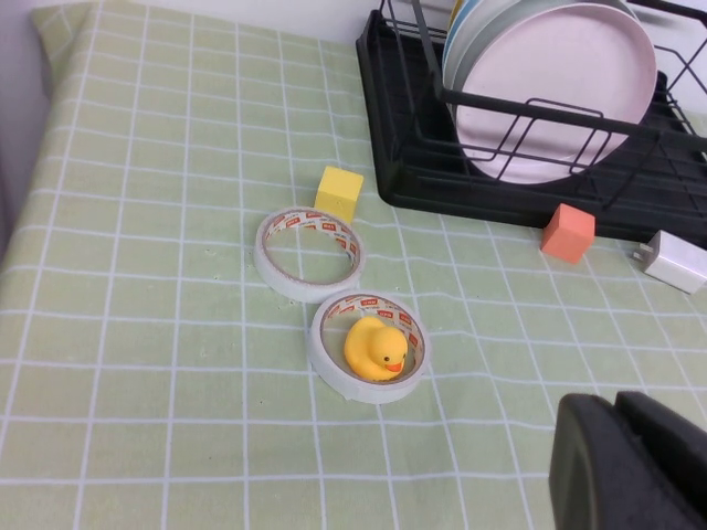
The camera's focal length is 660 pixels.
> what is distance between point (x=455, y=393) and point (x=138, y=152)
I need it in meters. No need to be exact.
0.35 m
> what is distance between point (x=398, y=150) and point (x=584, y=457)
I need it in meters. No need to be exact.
0.55 m
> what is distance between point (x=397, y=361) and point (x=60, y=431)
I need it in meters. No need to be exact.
0.22 m
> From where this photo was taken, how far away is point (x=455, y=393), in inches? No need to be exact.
20 in
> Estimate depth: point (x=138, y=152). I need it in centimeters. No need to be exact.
60 cm
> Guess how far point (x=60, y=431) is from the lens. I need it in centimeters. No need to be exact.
42 cm
